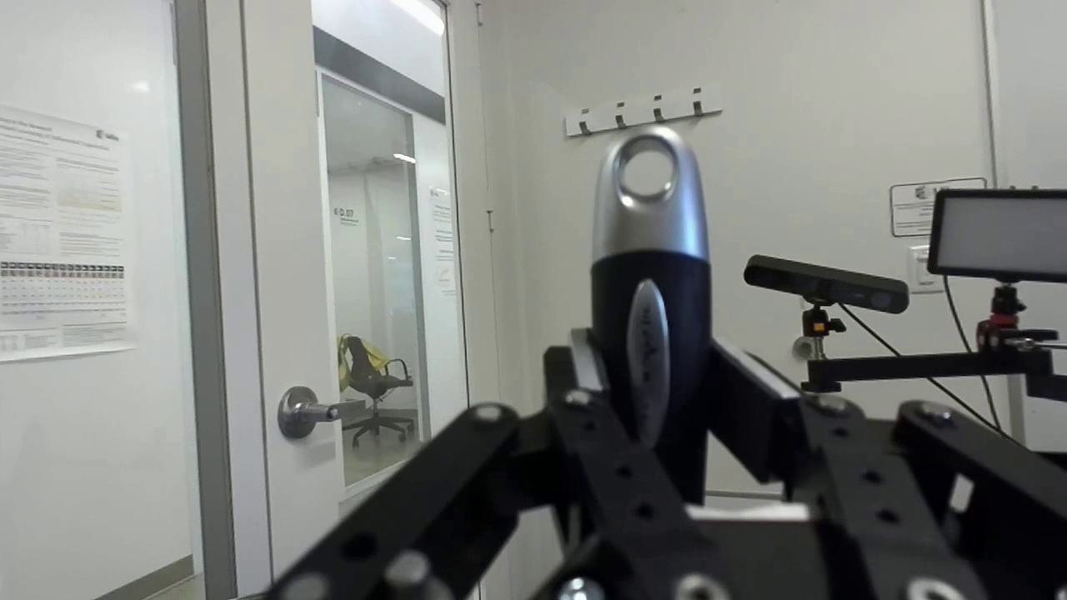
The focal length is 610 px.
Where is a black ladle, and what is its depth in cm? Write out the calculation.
Position in the image: (650, 325)
Opposite edges: (592, 314), (710, 314)
Span in the image = 710 - 592 = 118 px
True span ≈ 2.9 cm
Depth = focal length * true span / span in the image = 610 * 2.9 / 118 = 15.0 cm
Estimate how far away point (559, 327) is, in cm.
201.7
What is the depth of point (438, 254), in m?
2.983
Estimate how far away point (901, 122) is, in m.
1.595
